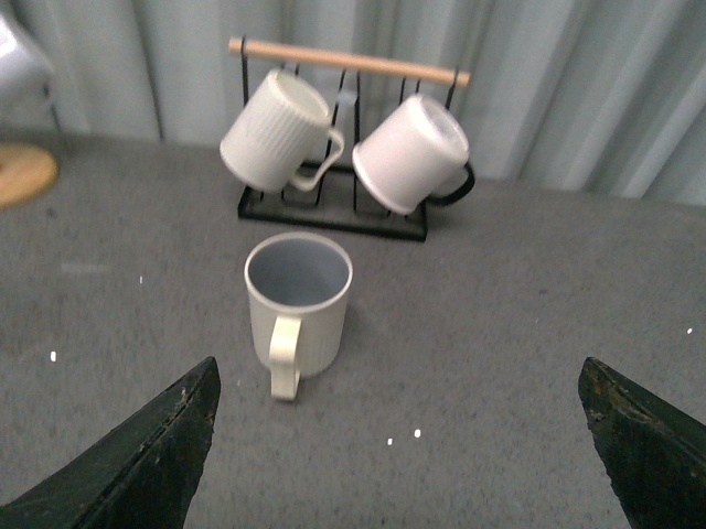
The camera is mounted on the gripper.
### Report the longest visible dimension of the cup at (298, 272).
~12.0 centimeters

